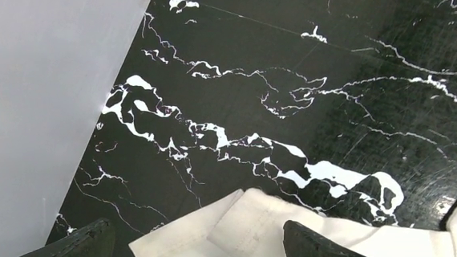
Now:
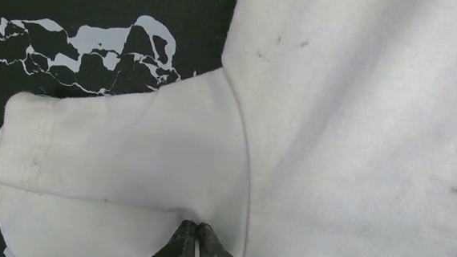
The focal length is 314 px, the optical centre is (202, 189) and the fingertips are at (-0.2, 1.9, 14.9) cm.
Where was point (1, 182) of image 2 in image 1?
[211, 241]
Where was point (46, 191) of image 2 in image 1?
out of view
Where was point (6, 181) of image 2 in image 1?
[219, 241]
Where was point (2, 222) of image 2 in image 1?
out of view
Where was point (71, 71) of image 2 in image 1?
[296, 185]
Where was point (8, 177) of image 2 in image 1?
[224, 239]
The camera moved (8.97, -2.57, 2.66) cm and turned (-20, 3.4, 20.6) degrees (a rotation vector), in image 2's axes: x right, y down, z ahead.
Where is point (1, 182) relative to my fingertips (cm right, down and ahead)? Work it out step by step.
Same point in image 1: (211, 241)
Lens distortion: small
Without the rotation = (211, 241) rotated by (20, -3.4, -20.6) degrees = (191, 129)
Parallax in x = 191 - 1 = 190 px
Pixels from centre = 191 - 202 = -11 px
Depth = (focal length * move right - pixels from centre * move ahead) / parallax = (314 * 8.97 - (-11) * 2.66) / 190 = (2816.58 - (-29.26)) / 190 = 2845.84 / 190 = 15.0 cm
Right of the camera ~ -9.8 cm
Down from the camera ~ -0.3 cm
From the fingertips = (right, down, depth) - fingertips = (-9.8, -0.3, 15.0) - (-0.2, 1.9, 14.9) = (-9.6, -2.2, 0.1) cm
Is that point where the fingertips would close? no
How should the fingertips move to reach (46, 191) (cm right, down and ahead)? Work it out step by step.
Same point in image 1: out of view, so can't triangulate
Depth by eye ~ 15.6 cm
Right of the camera = (x - centre x) * depth / focal length = (46 - 202) * 15.6 / 314 = -7.8 cm
Down from the camera = (y - centre y) * depth / focal length = (191 - 189) * 15.6 / 314 = 0.1 cm
From the fingertips = (right, down, depth) - fingertips = (-7.8, 0.1, 15.6) - (-0.2, 1.9, 14.9) = (-7.6, -1.8, 0.7) cm
Is that point where the fingertips would close? no
